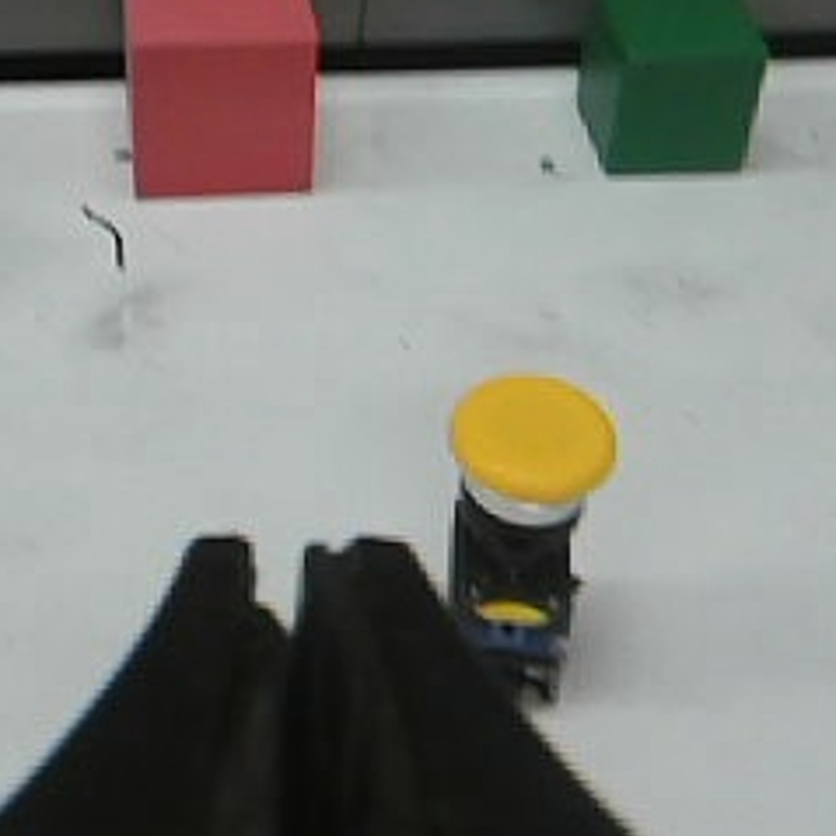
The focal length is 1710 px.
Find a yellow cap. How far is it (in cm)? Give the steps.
Pixel: (536, 438)
Edges: (452, 440), (613, 440)
Apparent size = 613 − 452 = 161 px
Actual size ≈ 3.5 cm
Distance from the camera = focal length × actual size / apparent size = 1710 × 3.5 / 161 = 37.2 cm
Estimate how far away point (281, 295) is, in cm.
52.8
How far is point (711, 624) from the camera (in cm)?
43.4
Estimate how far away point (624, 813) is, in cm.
38.9
